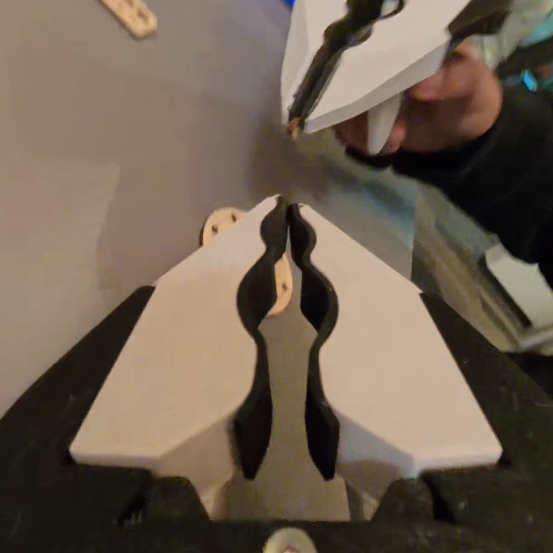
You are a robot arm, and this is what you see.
1. Length of the straight line joining the tiny wooden peg near (293, 126) and the point at (392, 468) (millimeters)?
107 mm
2. How much farther from the camera is the tiny wooden peg near (293, 126) than the point at (219, 464) (millimeters)?
70 mm
3. The point at (147, 17) vs the point at (422, 166), which is nearer the lens?
The point at (147, 17)
4. Estimate the camera's range to the point at (48, 100). (Unit: millimeters)
166 mm
